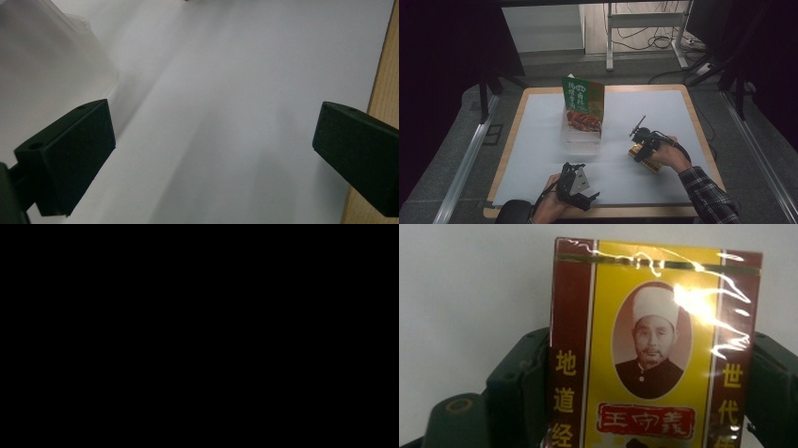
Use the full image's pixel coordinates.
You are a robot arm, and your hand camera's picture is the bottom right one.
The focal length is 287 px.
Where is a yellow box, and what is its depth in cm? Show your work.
Location: (655, 371)
Edges: (549, 361), (746, 376)
Size in the image = √((746 − 549)² + (376 − 361)²) = 198 px
Physical size ≈ 5.1 cm
Distance from the camera = focal length × physical size ÷ size in the image = 287 × 5.1 ÷ 198 = 7.4 cm
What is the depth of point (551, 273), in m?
0.105
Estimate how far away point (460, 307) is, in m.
0.107
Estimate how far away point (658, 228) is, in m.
0.103
